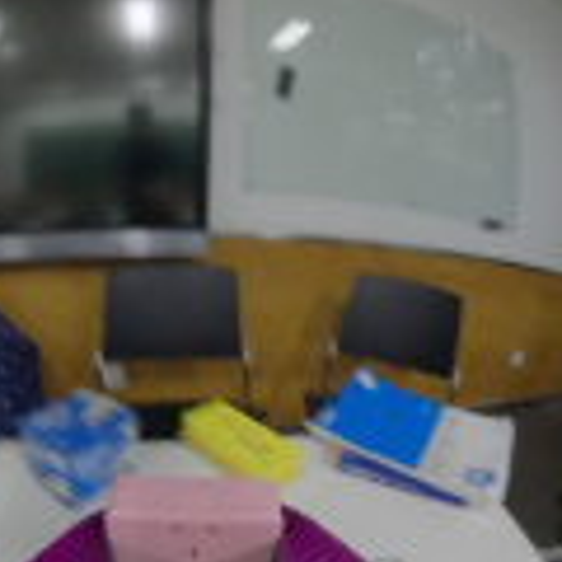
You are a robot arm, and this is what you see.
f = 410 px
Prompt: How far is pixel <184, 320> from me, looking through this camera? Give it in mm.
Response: 1222 millimeters or so.

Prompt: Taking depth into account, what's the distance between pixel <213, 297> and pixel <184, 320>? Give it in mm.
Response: Approximately 112 millimeters.

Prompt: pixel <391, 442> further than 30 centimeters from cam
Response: yes

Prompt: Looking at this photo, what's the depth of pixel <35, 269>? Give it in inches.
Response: It's roughly 50.1 inches from the lens.

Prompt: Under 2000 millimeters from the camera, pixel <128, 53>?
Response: yes

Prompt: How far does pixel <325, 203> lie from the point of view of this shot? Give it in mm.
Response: 1574 millimeters from the camera.

